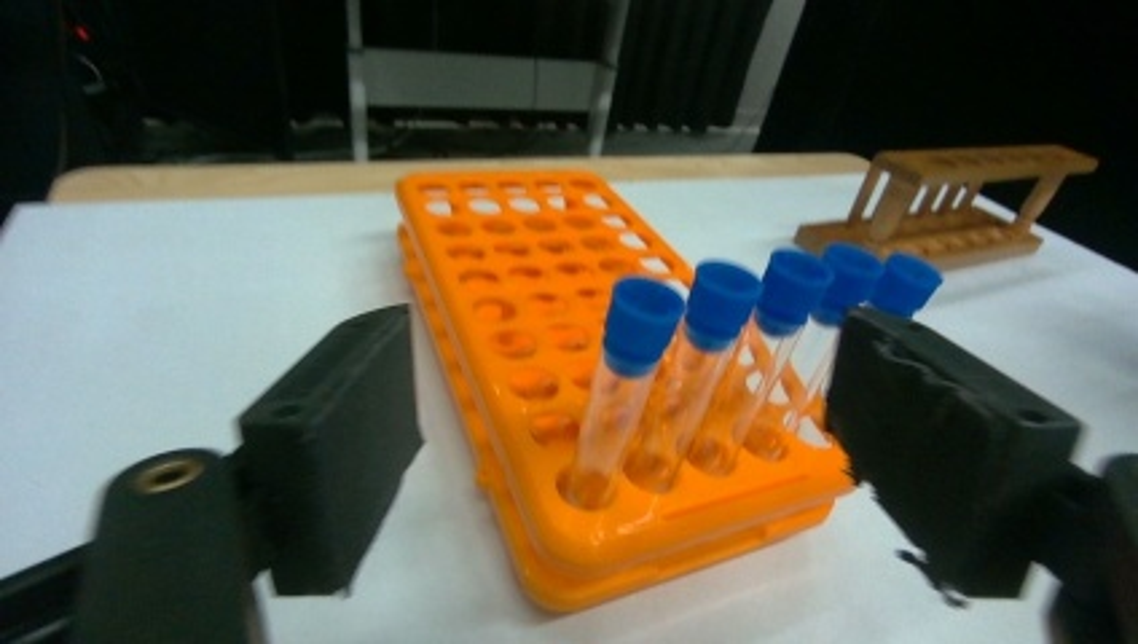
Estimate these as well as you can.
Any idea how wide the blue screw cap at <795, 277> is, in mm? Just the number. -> 14
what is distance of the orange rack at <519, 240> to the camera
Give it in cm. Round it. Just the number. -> 28
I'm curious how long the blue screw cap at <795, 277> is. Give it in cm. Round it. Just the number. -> 2
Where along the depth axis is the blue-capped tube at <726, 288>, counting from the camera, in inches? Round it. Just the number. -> 6
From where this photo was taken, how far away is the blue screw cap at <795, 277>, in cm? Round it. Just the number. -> 15
